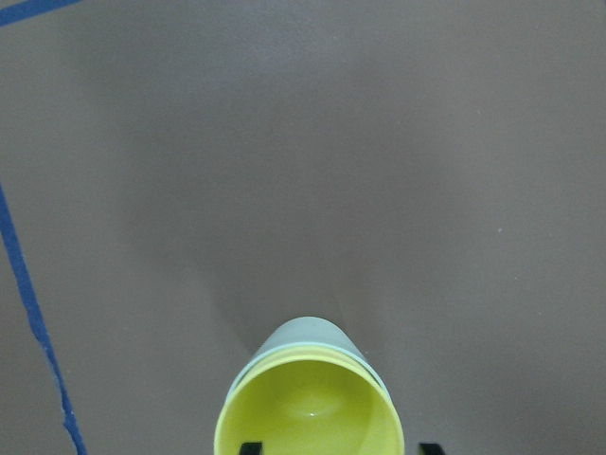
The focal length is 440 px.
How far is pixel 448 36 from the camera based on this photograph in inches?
10.81

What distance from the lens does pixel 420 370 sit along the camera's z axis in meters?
0.28

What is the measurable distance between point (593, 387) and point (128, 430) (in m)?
0.30

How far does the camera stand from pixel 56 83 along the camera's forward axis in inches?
11.15

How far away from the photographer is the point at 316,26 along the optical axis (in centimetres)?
27.7

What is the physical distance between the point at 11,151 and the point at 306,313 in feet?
0.72

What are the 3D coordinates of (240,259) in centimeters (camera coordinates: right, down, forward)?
(-4.1, 2.2, 28.4)

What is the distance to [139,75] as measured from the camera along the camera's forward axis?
28.1cm

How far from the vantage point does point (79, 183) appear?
0.936ft

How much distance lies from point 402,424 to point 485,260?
11.9cm

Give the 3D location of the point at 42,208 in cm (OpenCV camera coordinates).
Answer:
(-17.2, -1.2, 28.7)

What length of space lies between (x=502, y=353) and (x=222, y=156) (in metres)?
0.22

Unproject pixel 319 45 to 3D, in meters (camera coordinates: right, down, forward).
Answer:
(0.010, -0.114, 0.277)

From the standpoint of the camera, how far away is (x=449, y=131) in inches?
10.90

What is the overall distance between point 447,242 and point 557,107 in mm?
109

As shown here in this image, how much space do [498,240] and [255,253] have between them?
15.6cm

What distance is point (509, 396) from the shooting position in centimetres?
28.2

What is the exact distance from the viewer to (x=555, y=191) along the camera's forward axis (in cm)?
27.6
